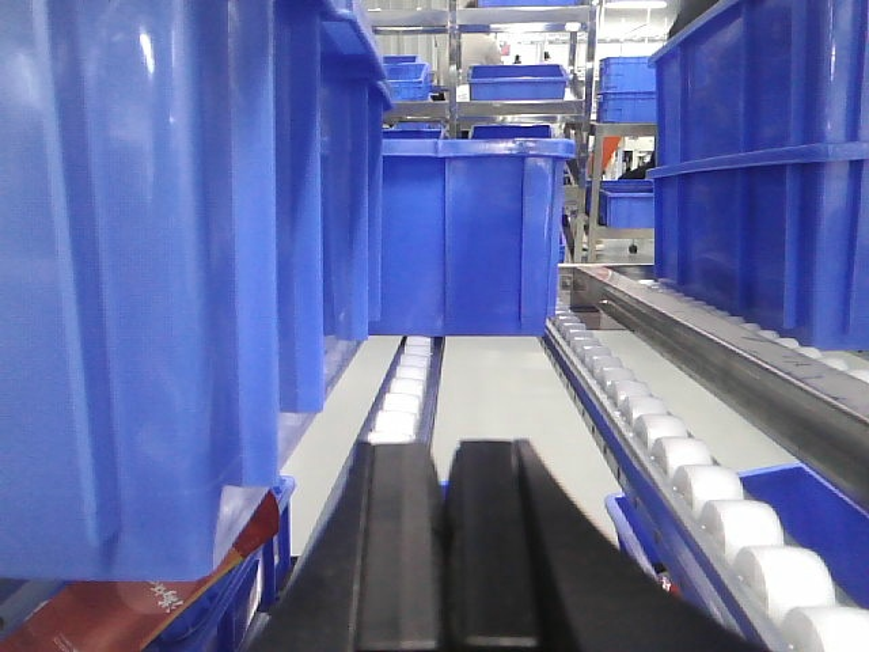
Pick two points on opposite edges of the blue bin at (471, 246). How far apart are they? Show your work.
Actual size ≈ 17.1 cm
Edge pixels: (465, 333), (479, 141)
Apparent size = √((479 − 465)² + (333 − 141)²) = 193 px
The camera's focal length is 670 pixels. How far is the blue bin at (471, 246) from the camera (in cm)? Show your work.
Depth = focal length × actual size ÷ apparent size = 670 × 17.1 ÷ 193 = 59.4 cm
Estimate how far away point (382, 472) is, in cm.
10.0
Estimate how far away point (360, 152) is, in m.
0.446
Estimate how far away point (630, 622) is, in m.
0.066
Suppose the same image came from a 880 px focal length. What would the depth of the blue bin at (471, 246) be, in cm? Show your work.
Depth = focal length × actual size ÷ apparent size = 880 × 17.1 ÷ 193 = 78.0 cm
